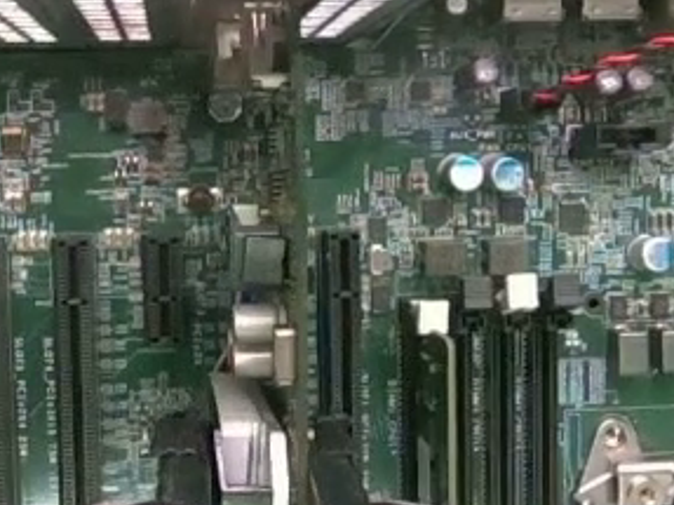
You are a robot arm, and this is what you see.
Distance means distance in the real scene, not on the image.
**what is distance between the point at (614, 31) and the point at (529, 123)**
Approx. 0.029 m

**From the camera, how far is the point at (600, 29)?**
Approx. 0.224 m

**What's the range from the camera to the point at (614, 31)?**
Approx. 0.223 m

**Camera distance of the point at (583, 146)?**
Approx. 0.227 m

